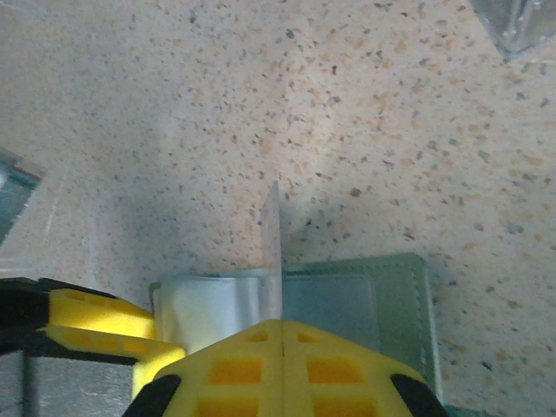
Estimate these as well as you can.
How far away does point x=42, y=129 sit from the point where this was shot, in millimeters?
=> Around 320 mm
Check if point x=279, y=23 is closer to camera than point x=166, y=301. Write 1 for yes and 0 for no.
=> 1
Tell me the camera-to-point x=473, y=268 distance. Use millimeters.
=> Around 101 mm
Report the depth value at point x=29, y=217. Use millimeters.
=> Around 342 mm
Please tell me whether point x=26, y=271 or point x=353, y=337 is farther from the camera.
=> Point x=26, y=271
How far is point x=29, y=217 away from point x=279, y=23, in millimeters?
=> Around 332 mm
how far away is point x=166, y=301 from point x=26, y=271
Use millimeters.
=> Around 261 mm
